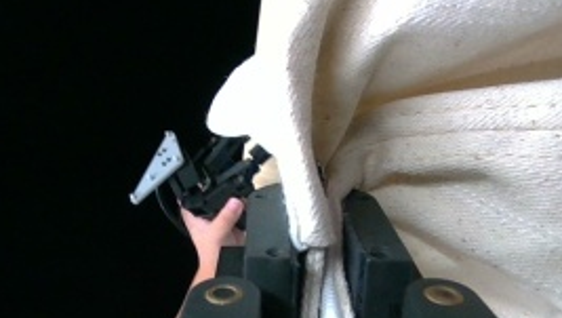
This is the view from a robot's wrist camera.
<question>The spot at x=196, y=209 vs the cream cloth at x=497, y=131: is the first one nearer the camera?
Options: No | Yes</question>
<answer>No</answer>
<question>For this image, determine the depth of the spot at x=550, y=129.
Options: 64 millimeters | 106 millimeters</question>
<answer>106 millimeters</answer>
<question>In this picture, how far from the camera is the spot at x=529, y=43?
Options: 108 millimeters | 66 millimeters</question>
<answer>108 millimeters</answer>
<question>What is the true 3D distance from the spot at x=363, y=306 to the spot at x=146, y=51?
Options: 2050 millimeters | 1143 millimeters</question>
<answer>1143 millimeters</answer>
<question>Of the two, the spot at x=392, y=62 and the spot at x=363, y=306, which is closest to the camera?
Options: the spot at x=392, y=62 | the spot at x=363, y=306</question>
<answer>the spot at x=363, y=306</answer>
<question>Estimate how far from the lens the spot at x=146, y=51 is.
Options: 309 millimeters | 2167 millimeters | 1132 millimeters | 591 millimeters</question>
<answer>1132 millimeters</answer>
